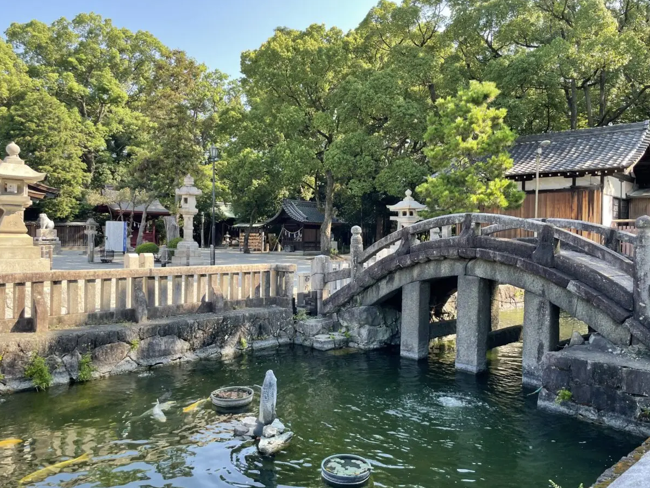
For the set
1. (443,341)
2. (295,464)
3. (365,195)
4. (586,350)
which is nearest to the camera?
(295,464)

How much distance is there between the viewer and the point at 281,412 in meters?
8.58

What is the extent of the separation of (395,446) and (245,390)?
3.01 meters

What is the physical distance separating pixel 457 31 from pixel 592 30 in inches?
273

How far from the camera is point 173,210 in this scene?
3291 centimetres

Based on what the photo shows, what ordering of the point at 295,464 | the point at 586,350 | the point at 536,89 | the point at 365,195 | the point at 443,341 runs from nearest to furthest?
the point at 295,464 → the point at 586,350 → the point at 443,341 → the point at 536,89 → the point at 365,195

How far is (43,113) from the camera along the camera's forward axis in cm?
3717

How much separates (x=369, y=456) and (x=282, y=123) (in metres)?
28.6

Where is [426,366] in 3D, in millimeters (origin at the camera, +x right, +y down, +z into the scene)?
(2500, 3015, 11734)

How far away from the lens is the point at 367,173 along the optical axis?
3023 centimetres

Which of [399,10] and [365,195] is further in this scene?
[365,195]

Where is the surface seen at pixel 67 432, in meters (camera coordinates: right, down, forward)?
(-4.02, 2.94, 7.41)

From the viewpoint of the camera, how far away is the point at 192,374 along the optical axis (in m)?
10.6

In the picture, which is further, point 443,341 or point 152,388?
point 443,341

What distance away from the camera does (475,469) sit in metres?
6.71

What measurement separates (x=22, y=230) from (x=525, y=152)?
752 inches

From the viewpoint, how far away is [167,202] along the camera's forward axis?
3512 cm

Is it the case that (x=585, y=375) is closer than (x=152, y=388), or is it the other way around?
(x=585, y=375)

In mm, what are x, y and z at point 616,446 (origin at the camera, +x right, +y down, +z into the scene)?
(4359, 3028, 7195)

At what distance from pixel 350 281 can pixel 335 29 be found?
26776 mm

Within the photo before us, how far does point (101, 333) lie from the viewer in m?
9.94

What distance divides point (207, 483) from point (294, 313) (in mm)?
7969

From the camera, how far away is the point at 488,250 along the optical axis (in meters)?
10.6
